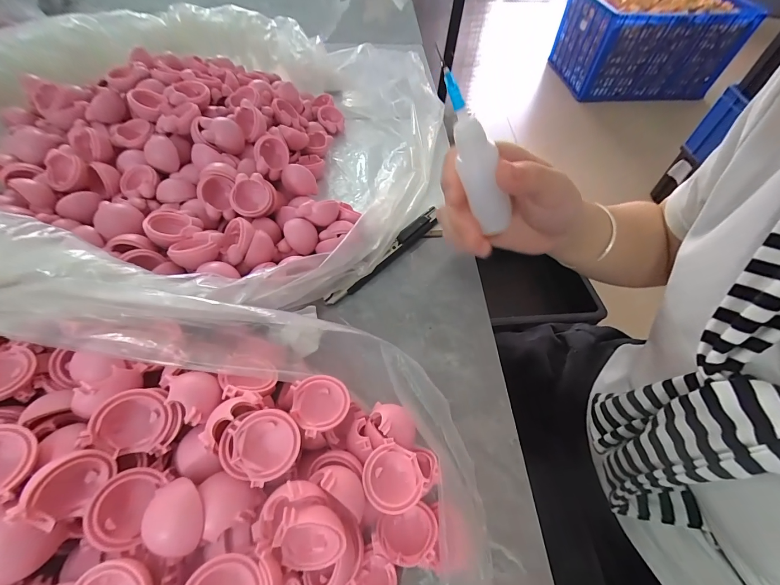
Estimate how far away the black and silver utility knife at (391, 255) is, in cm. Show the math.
Opposite edges: (326, 305), (436, 212)
Real span parallel to the image plane ≈ 12.0 cm
Span in pixels = √((436 − 326)² + (305 − 212)²) = 144 px
Focal length ≈ 330 px
Distance = focal length × real span ÷ span in pixels = 330 × 12.0 ÷ 144 = 27.5 cm
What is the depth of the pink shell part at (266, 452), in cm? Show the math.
Opposite edges: (262, 409), (262, 486)
Real span parallel to the image plane ≈ 3.7 cm
Span in pixels = 486 − 409 = 77 px
Distance = focal length × real span ÷ span in pixels = 330 × 3.7 ÷ 77 = 15.9 cm
